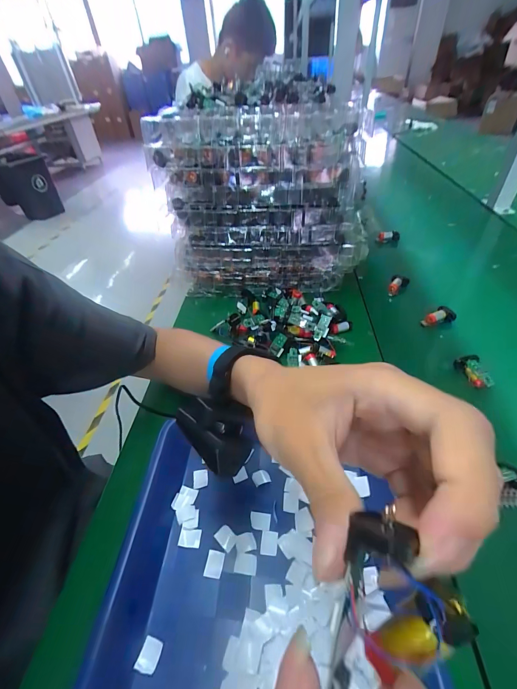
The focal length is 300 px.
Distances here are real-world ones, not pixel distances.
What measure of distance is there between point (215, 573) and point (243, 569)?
0.025m

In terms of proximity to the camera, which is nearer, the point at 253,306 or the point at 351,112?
the point at 351,112

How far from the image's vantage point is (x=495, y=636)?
31.7 cm

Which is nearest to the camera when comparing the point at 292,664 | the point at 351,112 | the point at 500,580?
the point at 292,664

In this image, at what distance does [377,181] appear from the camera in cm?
108.7

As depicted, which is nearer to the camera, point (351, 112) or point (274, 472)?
point (274, 472)

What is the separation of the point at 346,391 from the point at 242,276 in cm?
44.8

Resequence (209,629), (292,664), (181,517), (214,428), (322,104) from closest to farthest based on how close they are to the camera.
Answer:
(292,664)
(214,428)
(209,629)
(181,517)
(322,104)

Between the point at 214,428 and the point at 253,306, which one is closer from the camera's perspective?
the point at 214,428

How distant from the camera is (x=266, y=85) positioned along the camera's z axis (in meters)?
0.540

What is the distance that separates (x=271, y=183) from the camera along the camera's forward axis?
45.7 centimetres

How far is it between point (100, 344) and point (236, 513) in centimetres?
21.6

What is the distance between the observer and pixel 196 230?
0.522 metres

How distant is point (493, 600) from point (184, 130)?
0.707 meters

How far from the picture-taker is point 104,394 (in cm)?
139.8

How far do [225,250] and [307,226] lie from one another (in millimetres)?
140

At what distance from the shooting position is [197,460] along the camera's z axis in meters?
0.343

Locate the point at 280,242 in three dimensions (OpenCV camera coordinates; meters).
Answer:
(0.036, -0.173, 0.516)

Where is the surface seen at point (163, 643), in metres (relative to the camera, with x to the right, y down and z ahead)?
(-0.075, 0.236, 0.238)

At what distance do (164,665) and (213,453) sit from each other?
176 mm

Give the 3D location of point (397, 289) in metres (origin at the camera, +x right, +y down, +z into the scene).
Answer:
(0.267, -0.106, 0.587)

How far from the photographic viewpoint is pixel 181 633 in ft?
0.797

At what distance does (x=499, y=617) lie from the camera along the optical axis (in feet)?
1.058
